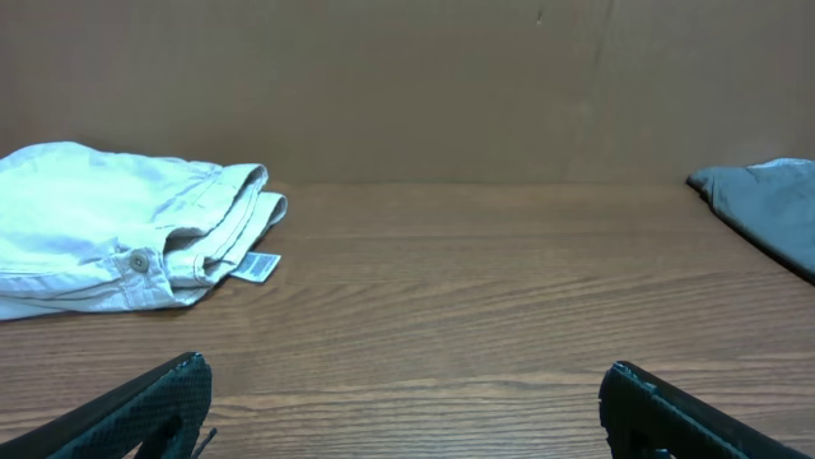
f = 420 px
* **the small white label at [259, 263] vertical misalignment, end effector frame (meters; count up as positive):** -0.14
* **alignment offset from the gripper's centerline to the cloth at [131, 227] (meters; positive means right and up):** (-0.26, -0.09)
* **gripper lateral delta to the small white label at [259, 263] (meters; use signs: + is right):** -0.15
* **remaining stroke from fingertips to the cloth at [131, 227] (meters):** 0.28
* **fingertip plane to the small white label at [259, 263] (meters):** 0.29
